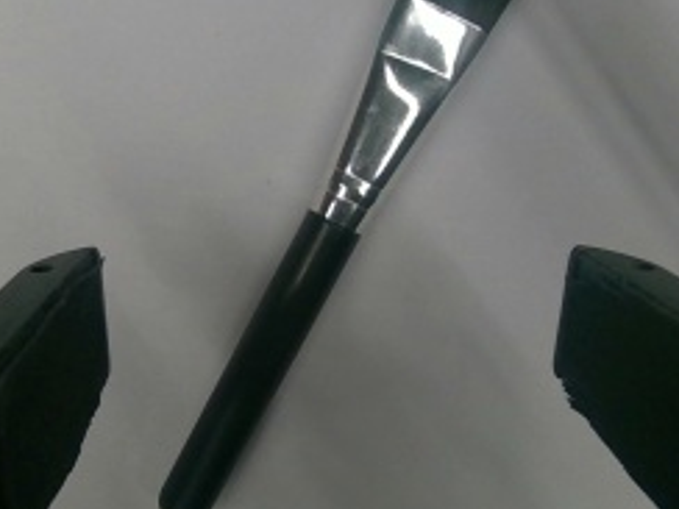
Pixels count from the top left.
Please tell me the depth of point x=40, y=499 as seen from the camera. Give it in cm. 6.9 cm.
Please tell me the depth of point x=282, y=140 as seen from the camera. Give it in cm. 12.7 cm.
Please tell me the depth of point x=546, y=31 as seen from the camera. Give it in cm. 12.7 cm.
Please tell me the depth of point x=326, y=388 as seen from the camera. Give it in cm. 13.7 cm.
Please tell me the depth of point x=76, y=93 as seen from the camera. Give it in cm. 12.2 cm.
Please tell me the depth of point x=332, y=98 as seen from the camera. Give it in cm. 12.6 cm.
